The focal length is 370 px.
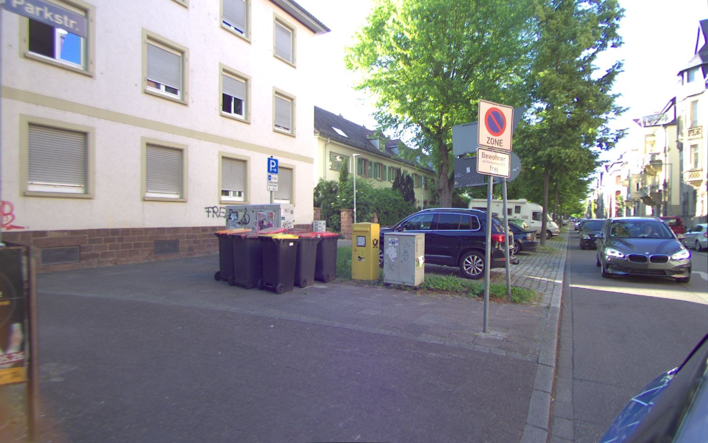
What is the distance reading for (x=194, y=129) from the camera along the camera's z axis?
12048 mm

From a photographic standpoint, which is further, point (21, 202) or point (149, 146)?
point (149, 146)

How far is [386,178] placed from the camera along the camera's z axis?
1324 inches

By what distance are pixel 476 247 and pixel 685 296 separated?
4.00m

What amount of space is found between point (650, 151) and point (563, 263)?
45.4 meters

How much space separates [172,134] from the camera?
11360mm

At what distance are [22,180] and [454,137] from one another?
9644 mm

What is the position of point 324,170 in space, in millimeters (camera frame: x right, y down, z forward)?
(-1706, -3125, 25182)

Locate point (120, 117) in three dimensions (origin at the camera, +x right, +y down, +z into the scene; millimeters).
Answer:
(-6292, -2628, 10078)

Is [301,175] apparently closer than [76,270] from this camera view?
No

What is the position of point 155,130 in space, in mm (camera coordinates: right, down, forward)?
(-5782, -2475, 10925)

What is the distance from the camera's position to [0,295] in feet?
20.1

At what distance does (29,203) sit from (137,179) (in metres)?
2.56

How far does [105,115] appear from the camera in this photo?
9742 mm

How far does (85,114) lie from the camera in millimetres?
9339

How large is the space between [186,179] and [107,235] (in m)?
2.92

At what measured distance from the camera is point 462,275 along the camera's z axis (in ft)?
29.9

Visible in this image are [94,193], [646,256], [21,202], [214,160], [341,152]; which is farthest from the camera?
[341,152]

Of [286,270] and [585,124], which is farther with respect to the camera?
[585,124]

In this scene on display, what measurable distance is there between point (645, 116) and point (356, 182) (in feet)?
154

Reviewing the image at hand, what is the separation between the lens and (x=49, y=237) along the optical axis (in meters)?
8.67

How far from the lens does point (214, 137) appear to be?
41.8 ft

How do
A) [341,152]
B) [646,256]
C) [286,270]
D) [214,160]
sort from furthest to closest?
[341,152] → [214,160] → [646,256] → [286,270]
